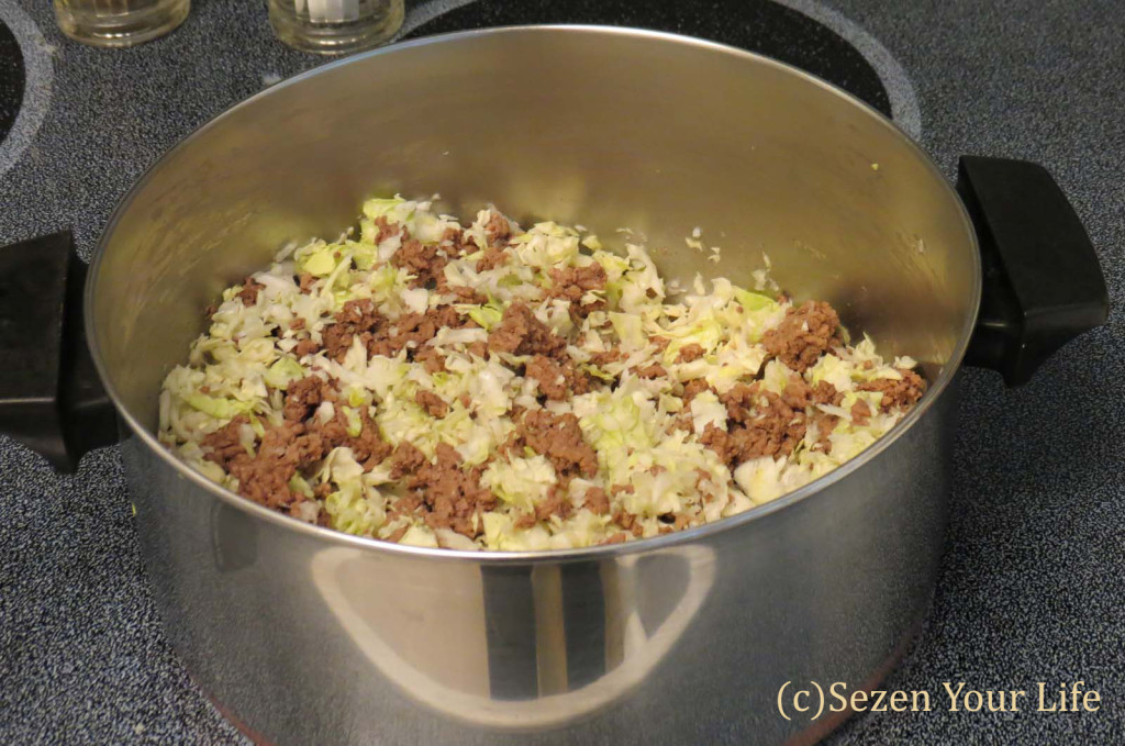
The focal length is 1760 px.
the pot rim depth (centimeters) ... 43
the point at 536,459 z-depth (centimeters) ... 57
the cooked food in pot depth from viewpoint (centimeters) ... 61
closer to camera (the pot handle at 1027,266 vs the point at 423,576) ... point at 423,576
